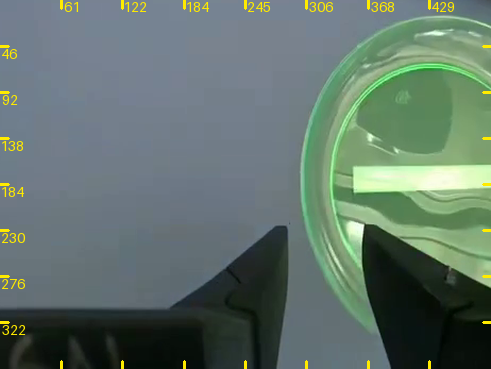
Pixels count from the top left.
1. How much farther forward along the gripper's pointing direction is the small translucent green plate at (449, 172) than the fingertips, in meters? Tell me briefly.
Approximately 0.065 m.
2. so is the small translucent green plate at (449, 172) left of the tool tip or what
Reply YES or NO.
NO
